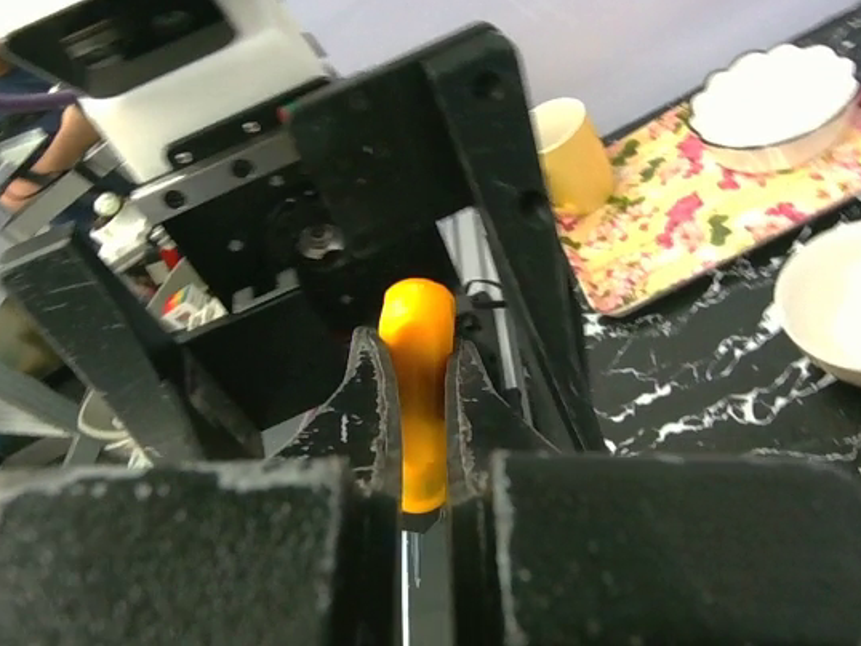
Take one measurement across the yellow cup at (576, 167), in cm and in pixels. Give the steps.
Physical size ≈ 11.8 cm
Edge pixels: (557, 100), (589, 212)
Size in pixels = sqrt((589 - 557)^2 + (212 - 100)^2) = 116 px
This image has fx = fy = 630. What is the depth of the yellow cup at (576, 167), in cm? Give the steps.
Depth = focal length * physical size / size in pixels = 630 * 11.8 / 116 = 64.1 cm
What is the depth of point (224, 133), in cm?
16.7
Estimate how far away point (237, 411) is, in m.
0.200
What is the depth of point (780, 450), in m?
0.419
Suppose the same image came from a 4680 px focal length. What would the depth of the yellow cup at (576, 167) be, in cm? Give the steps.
Depth = focal length * physical size / size in pixels = 4680 * 11.8 / 116 = 476.1 cm
